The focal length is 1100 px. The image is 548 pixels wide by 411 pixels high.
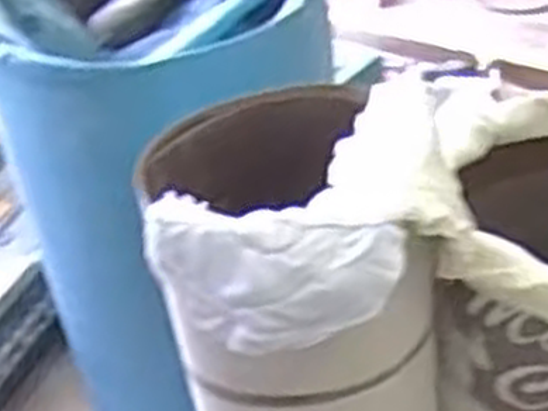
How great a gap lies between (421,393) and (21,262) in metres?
0.62

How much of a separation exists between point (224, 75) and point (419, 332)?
318 millimetres

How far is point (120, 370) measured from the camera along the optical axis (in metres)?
1.23

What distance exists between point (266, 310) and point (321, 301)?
0.04 m

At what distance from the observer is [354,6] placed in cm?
264.5

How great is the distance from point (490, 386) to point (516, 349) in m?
0.07

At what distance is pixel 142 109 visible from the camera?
1035mm

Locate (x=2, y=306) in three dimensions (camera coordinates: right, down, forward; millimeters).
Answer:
(-313, 117, 1288)

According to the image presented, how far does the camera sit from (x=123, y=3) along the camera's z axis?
1.14 metres

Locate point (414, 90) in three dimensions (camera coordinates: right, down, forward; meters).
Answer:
(0.114, -0.093, 0.892)

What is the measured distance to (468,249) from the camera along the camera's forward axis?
0.79 meters

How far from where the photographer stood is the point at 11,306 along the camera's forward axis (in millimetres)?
1298

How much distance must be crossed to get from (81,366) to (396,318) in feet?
1.72

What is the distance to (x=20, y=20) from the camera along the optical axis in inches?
43.18

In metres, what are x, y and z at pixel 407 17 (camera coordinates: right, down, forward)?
(0.318, -0.446, 2.617)

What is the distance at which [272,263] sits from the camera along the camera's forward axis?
748 mm

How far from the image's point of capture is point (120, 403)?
124.8 cm
